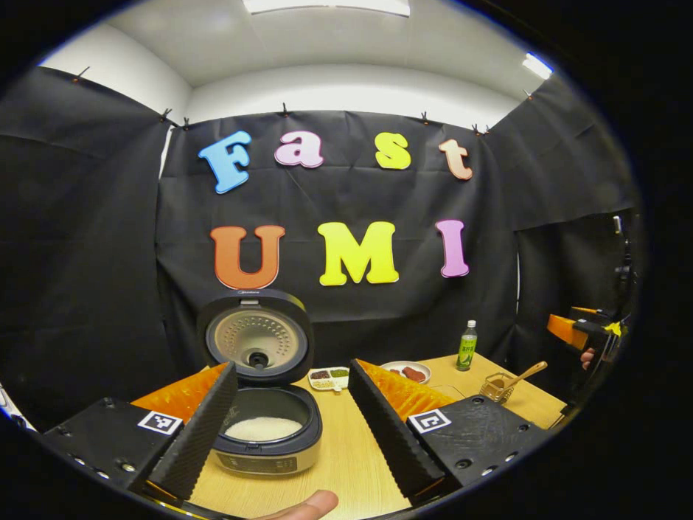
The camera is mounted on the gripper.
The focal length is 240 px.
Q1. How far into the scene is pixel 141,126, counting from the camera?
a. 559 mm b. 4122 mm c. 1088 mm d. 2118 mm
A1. a. 559 mm

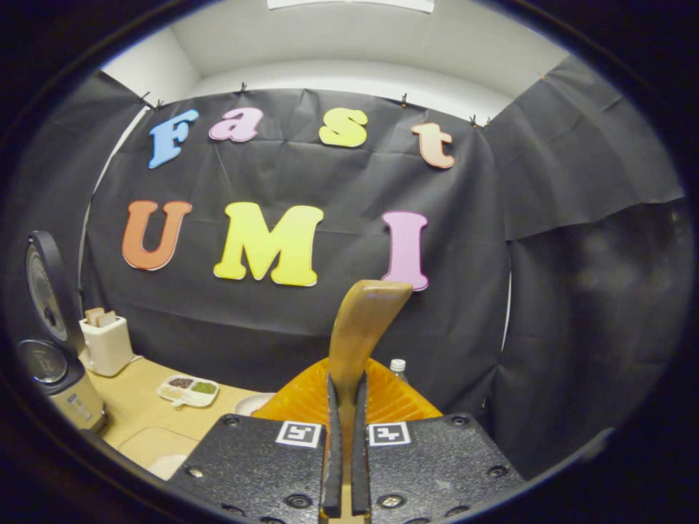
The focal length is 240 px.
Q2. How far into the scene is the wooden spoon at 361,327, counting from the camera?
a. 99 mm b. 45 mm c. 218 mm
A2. a. 99 mm

